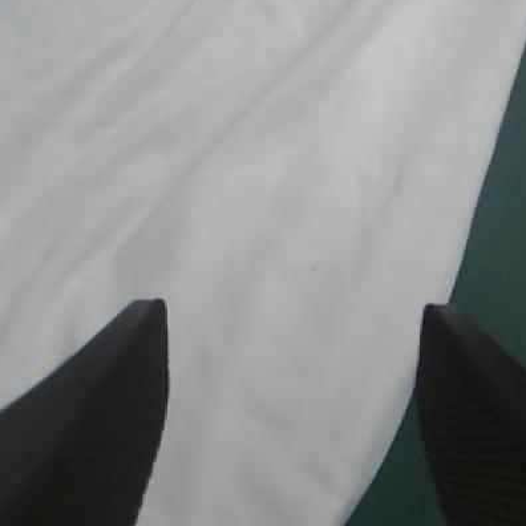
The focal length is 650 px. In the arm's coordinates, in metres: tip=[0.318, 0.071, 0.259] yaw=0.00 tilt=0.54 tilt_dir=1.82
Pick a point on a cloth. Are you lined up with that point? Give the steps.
Cloth: at (221, 101)
Going straight down, the gripper lands at: (341, 312)
Error right in the image ≈ -0.059 m
Error up in the image ≈ 0.099 m
Image right, in the arm's axes = (cos(yaw), sin(yaw)) = (cos(0.00), sin(0.00)) = (1.000, 0.000)
Image up, in the arm's axes = (-sin(yaw), cos(yaw)) = (0.000, 1.000)
Move = error right · image right + error up · image up = -0.059 · (1.000, 0.000) + 0.099 · (0.000, 1.000) = (-0.059, 0.099) m
Goal = tip + move = (0.318, 0.071) + (-0.059, 0.099) = (0.259, 0.170) m
Length of the move = √((-0.059)² + 0.099²) = 0.115 m
Lined up (within 0.02 m)? 0.115 ≥ 0.02, so no
